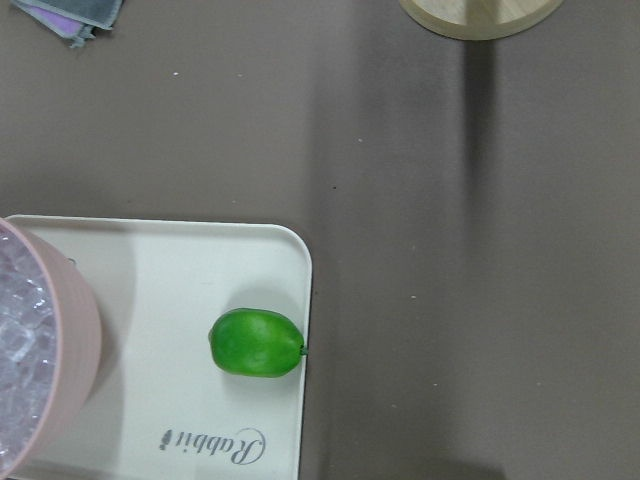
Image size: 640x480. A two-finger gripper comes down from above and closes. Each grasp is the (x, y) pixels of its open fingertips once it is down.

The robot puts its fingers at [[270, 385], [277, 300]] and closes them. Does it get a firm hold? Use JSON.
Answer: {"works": true}

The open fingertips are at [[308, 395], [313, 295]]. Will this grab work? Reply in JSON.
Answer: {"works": false, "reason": "slips"}

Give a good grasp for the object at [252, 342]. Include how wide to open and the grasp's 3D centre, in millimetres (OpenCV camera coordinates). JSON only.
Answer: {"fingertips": [[258, 387], [268, 295]], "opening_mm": 69, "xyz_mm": [-44, 78, 354]}

